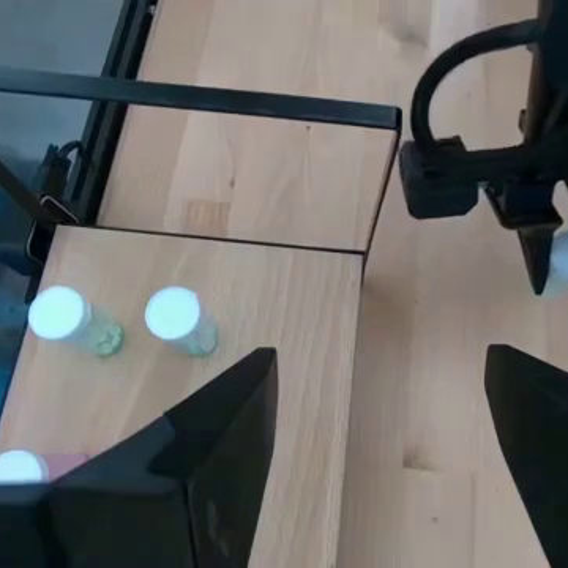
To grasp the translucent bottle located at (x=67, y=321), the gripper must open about 0.023 m.
